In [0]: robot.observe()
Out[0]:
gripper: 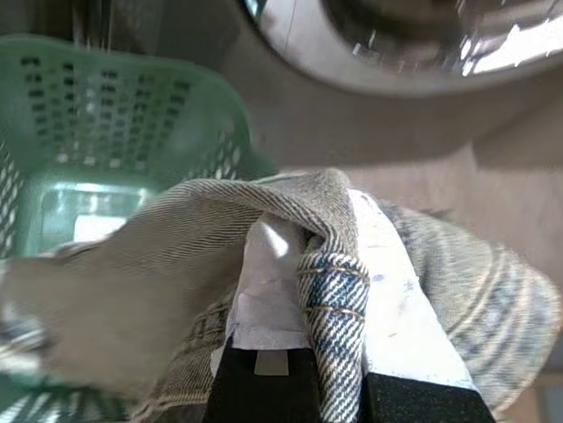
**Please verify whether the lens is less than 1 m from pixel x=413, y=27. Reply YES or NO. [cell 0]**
YES.

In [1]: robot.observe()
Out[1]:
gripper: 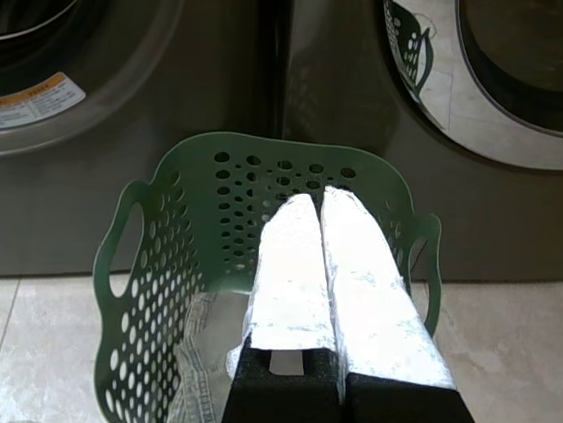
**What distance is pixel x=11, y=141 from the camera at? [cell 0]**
Around 0.663 m.

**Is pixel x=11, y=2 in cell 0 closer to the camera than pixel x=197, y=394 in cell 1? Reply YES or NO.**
YES.

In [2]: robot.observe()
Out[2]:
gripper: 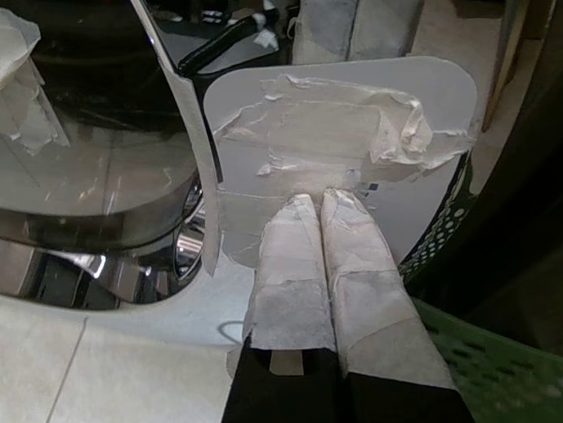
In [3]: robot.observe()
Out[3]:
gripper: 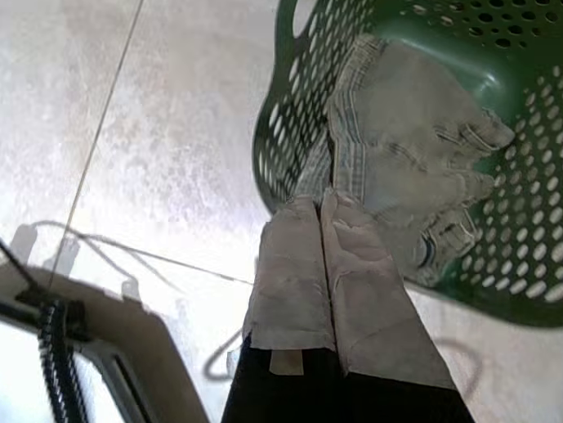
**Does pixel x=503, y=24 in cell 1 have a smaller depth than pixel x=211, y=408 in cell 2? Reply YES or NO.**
YES.

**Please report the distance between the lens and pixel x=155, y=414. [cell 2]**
Around 0.669 m.

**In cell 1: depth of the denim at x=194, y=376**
Around 0.602 m.

